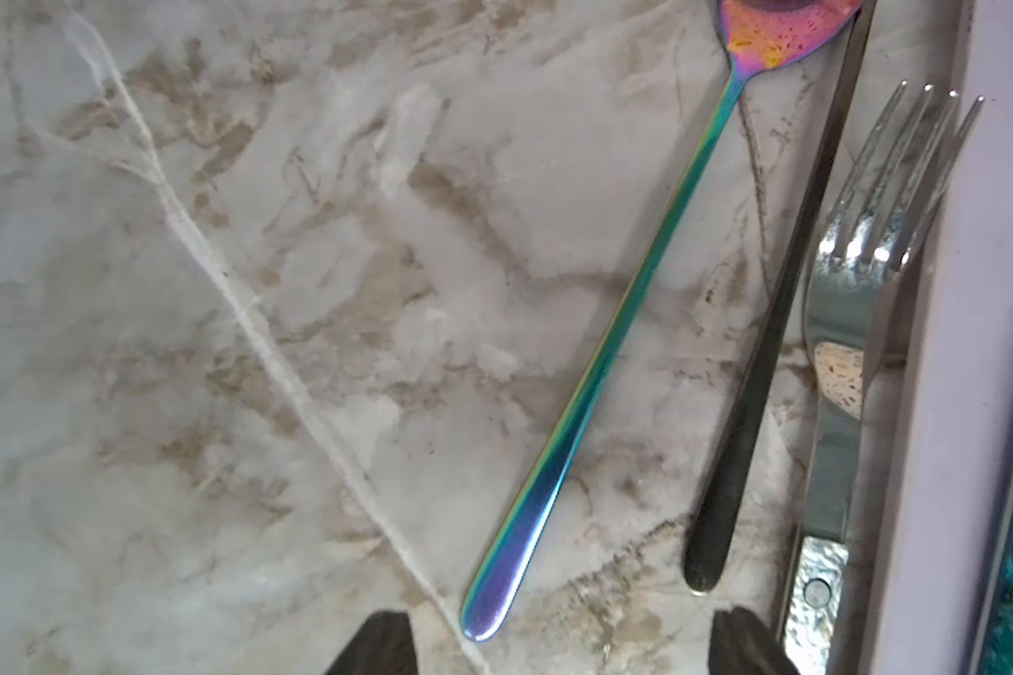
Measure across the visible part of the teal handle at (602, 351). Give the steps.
Real span ~ 15.5 cm
Endpoints: (470, 638), (736, 65)
Span in pixels = sqrt((736 - 470)**2 + (638 - 65)**2) = 632 px
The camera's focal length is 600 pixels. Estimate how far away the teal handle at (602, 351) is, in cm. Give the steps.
Distance = focal length * real span / span in pixels = 600 * 15.5 / 632 = 14.7 cm
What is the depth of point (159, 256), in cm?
16.0
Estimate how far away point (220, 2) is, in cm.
16.5
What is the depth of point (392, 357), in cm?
15.7
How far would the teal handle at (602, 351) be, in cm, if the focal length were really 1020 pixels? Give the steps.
Distance = focal length * real span / span in pixels = 1020 * 15.5 / 632 = 25.0 cm
